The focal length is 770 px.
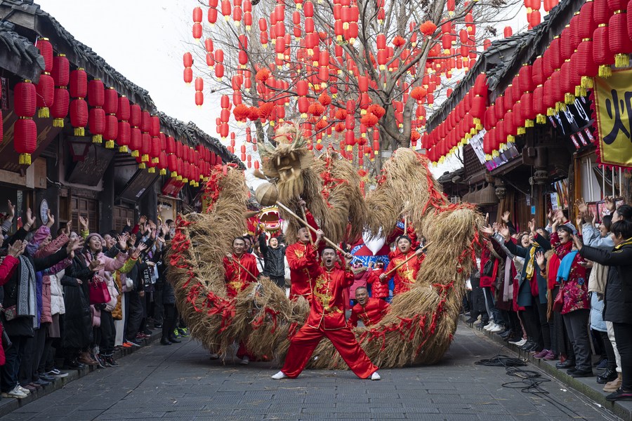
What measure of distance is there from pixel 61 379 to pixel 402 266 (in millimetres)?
4826

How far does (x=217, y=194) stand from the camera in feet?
39.4

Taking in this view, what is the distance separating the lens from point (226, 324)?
1016 cm

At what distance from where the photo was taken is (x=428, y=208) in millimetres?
11234

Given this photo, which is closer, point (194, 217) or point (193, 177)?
point (194, 217)

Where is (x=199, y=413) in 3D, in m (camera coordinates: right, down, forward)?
(-1.11, 1.93, 7.32)

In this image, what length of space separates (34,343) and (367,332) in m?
4.09

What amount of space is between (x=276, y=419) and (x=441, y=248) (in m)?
4.33

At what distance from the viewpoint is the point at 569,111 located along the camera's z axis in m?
11.7

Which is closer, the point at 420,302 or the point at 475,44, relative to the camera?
the point at 420,302

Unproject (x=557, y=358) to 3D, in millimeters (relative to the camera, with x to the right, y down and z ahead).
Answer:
(3204, 1958, 10234)

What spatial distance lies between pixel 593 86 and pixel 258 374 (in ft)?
17.3

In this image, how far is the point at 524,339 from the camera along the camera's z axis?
1182cm

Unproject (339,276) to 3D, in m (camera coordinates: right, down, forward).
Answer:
(0.29, 0.81, 9.38)

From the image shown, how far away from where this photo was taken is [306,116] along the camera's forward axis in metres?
18.9

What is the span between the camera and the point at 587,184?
12.5 metres

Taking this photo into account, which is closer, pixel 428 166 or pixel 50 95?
pixel 50 95

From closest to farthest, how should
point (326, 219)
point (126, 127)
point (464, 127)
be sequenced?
point (326, 219), point (126, 127), point (464, 127)

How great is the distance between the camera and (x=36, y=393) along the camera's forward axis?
8.29m

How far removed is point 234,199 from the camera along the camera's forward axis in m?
12.0

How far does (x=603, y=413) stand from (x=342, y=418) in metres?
2.53

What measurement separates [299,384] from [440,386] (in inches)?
63.4

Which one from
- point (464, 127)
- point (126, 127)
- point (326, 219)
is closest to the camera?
point (326, 219)
